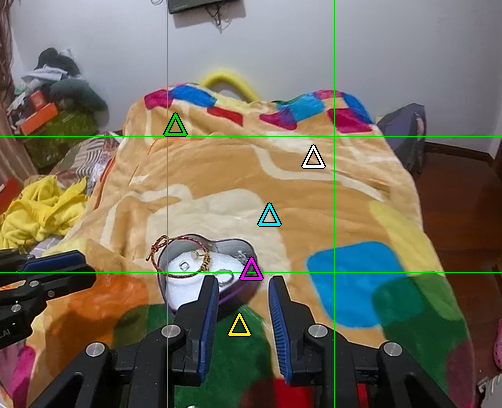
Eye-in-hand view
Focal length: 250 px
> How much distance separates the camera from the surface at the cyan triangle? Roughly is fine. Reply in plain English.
The camera is separated from the surface at the cyan triangle by 31 cm.
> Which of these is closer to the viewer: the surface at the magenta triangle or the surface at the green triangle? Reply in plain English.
Of the surface at the magenta triangle and the surface at the green triangle, the lower depth value goes to the surface at the magenta triangle.
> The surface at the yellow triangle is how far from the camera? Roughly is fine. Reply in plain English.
The photo places the surface at the yellow triangle at a depth of 20 cm.
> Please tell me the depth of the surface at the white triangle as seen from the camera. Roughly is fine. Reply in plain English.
Measured from the camera, the surface at the white triangle is 55 cm away.
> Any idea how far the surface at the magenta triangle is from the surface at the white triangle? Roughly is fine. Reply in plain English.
The distance from the surface at the magenta triangle to the surface at the white triangle is 40 cm.
